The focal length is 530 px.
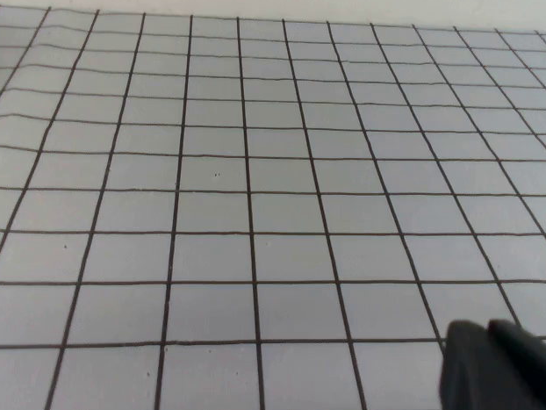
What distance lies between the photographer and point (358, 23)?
646 mm

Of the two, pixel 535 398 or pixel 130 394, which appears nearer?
pixel 535 398

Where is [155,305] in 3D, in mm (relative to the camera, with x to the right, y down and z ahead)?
(-69, 60, 313)

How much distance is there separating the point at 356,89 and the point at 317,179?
15.2cm

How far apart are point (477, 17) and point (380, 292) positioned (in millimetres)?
473

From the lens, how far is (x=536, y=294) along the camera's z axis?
0.356 meters

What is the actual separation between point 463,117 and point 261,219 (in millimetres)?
255

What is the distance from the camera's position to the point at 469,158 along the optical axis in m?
0.467

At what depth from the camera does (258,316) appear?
31.6cm

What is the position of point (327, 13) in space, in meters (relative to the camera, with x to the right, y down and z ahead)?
(0.065, -0.227, 0.641)

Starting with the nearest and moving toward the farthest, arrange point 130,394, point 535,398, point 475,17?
point 535,398 → point 130,394 → point 475,17

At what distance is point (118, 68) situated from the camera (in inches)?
20.12

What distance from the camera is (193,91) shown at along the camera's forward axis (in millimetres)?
496

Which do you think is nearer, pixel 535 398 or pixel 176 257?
pixel 535 398

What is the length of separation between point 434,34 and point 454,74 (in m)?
0.092

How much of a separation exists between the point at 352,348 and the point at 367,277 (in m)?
0.057

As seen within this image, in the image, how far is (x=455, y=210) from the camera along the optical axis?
0.411 meters

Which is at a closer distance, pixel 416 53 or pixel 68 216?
pixel 68 216

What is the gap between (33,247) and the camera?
0.339 meters

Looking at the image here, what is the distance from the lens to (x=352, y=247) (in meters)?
0.367

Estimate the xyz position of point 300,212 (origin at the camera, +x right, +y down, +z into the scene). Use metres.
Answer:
(0.020, 0.005, 0.389)

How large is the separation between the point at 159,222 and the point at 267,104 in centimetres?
18.1

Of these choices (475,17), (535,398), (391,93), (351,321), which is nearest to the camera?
(535,398)
